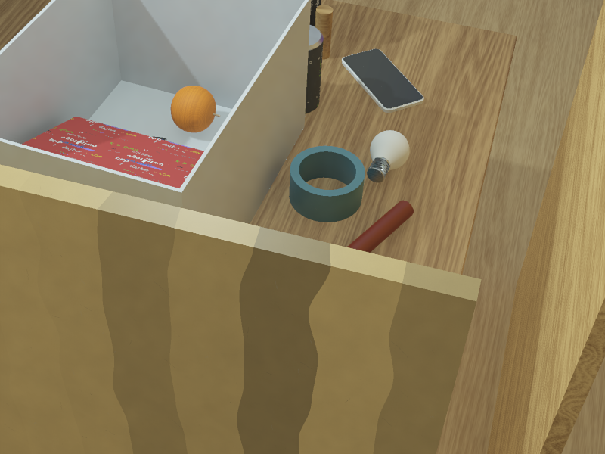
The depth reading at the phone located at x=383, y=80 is 1.45 m.
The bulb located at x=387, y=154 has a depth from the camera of 1.28 m.
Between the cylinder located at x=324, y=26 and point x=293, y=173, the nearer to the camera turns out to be point x=293, y=173.
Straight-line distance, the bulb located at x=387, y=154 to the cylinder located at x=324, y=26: 0.29 m.
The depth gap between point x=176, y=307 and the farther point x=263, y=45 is 0.59 m.
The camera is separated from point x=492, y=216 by 2.13 m.
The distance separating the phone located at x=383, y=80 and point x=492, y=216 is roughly 0.77 m.
